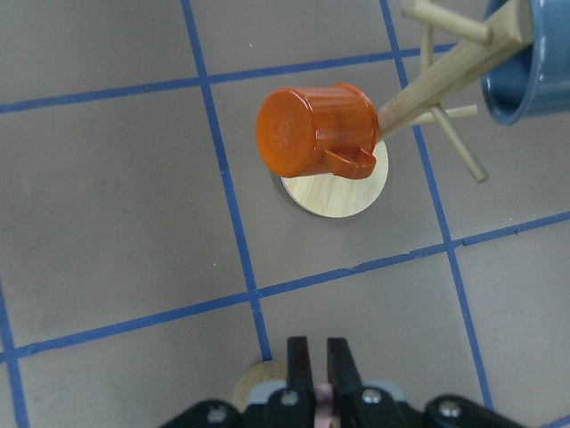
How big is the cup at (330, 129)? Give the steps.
True size: about 9.5 cm
Endpoints: (256, 128), (377, 131)
Size in pixels = sqrt((377 - 256)^2 + (131 - 128)^2) = 121 px
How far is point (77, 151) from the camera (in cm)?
41.9
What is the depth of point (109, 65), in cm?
43.4
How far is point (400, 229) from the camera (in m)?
0.479
